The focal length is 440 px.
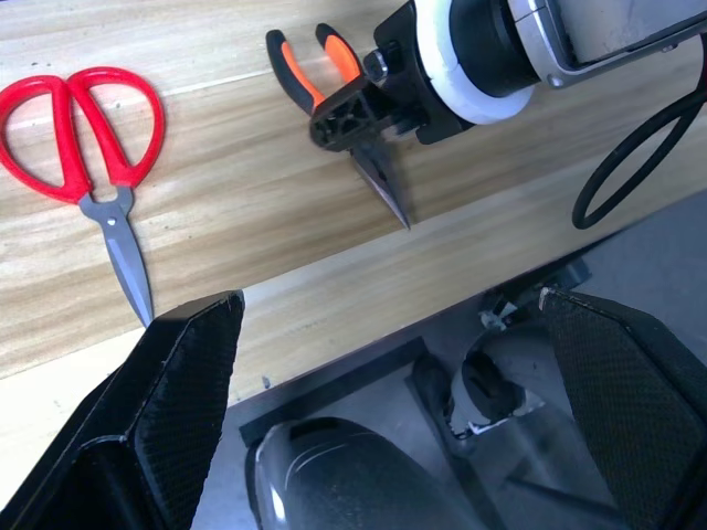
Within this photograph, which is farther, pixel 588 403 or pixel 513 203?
pixel 513 203

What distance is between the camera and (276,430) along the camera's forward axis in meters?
0.342

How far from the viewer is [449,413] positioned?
2.578ft

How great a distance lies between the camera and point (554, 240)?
301mm

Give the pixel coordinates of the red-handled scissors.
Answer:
(94, 166)

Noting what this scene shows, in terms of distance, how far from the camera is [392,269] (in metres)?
0.270

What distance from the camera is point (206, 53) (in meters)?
0.299

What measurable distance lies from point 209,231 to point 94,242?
0.062 m

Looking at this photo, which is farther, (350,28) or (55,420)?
(350,28)

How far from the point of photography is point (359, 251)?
270mm

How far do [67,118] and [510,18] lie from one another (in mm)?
244

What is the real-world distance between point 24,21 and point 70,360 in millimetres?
230

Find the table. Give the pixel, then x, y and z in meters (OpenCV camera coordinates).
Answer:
[222,211], at (-0.077, -0.034, 0.261)

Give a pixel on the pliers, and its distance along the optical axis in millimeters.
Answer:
(379, 175), 273 millimeters

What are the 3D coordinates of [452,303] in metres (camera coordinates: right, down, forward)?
(0.064, 0.022, 0.271)

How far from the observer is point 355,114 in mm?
228

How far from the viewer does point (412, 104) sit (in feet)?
0.655

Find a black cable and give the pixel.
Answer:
[641,145]

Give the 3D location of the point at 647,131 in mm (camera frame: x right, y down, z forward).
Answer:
(123, -56, 176)

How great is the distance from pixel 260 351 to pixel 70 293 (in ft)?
0.344

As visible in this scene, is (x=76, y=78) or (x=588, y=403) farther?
(x=76, y=78)
